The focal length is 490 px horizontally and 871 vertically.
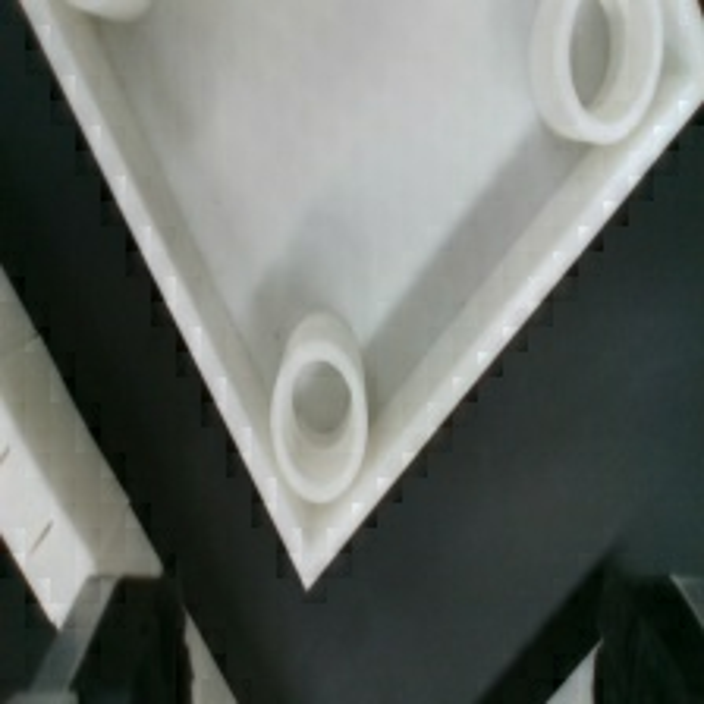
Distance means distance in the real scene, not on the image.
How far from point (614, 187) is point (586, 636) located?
0.114m

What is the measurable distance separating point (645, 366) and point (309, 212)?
0.136 meters

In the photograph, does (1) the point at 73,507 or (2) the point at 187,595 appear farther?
(2) the point at 187,595

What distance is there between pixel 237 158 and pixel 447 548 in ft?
0.396

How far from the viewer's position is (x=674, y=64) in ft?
0.511

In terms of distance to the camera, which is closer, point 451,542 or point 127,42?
point 127,42

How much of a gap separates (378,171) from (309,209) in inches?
1.06

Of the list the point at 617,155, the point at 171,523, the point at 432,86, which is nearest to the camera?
the point at 617,155

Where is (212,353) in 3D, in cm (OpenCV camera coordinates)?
(-4.9, 0.1, 16.7)

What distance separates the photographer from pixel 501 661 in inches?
8.38

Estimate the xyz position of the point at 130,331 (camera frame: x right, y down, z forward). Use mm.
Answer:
(-88, -3, 193)

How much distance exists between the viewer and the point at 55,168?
184 millimetres

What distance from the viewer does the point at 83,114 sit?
0.151 metres

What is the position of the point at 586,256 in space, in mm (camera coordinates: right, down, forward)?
(88, -19, 191)

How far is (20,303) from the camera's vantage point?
19.1 centimetres

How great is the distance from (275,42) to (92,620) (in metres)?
0.134

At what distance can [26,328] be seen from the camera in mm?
189

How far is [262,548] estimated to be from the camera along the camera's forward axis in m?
0.205

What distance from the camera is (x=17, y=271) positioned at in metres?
0.189

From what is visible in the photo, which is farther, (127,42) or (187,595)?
(187,595)

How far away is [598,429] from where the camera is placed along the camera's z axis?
20.0cm

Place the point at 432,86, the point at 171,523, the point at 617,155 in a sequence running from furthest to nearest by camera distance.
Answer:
the point at 171,523 → the point at 432,86 → the point at 617,155

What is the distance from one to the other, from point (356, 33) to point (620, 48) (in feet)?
0.291
